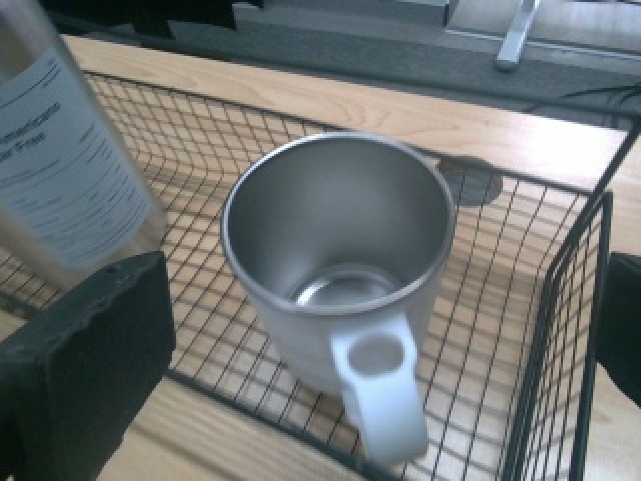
closest to lens, the spot at pixel x=229, y=379 or the labelled tumbler located at x=31, y=151 = the labelled tumbler located at x=31, y=151
closest to lens, the spot at pixel x=183, y=461 or the spot at pixel x=339, y=63 = the spot at pixel x=183, y=461
closest to lens, the spot at pixel x=343, y=197 or the spot at pixel x=313, y=287 = the spot at pixel x=343, y=197
distance between the labelled tumbler located at x=31, y=151 and the mug located at x=341, y=249 = 153 mm
lens-to-mug located at x=341, y=249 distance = 242 mm
the spot at pixel x=635, y=423 depth value = 197 mm
camera range to the spot at pixel x=249, y=391 = 231 mm
